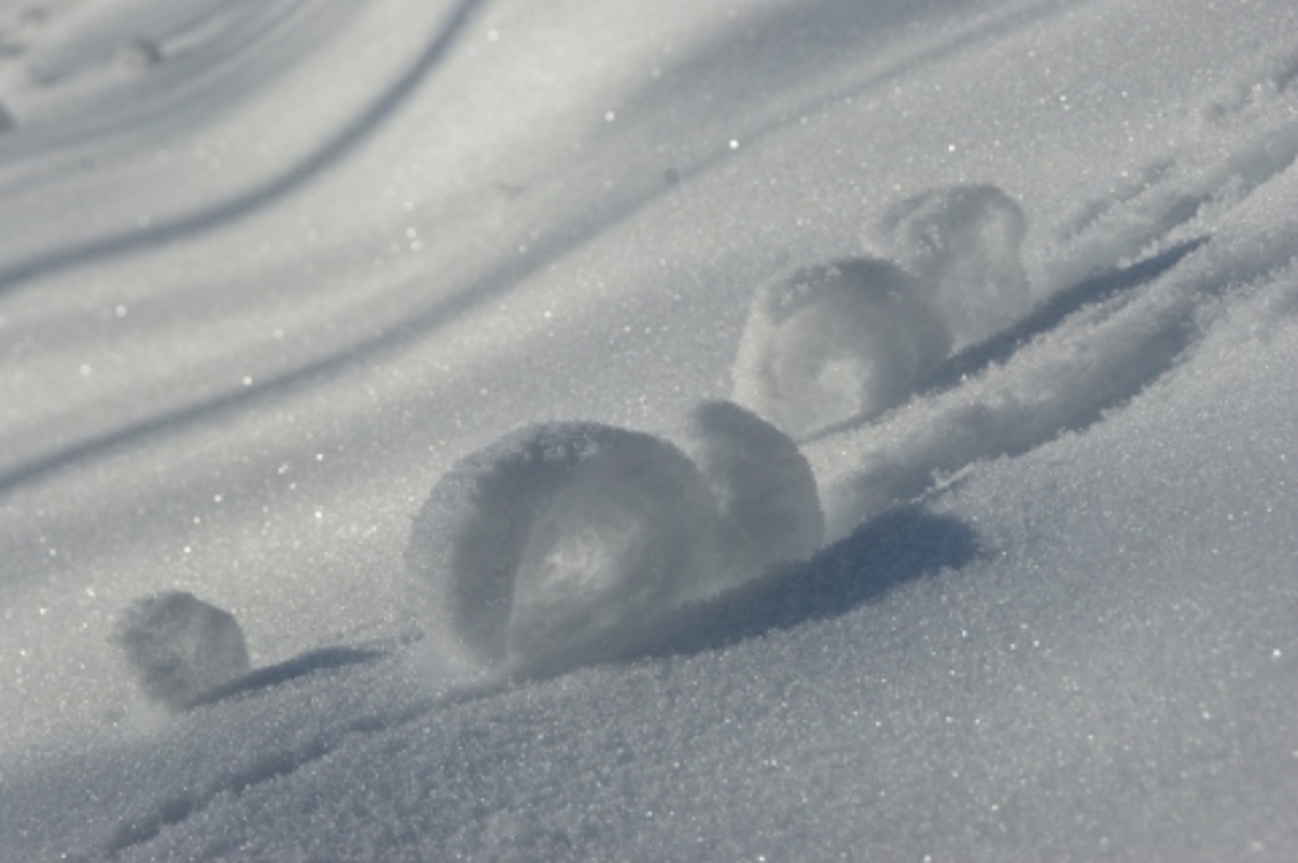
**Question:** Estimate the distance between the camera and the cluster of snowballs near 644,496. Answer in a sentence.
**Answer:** Seen from the camera, the cluster of snowballs near 644,496 lies at a depth of 0.920 meters.

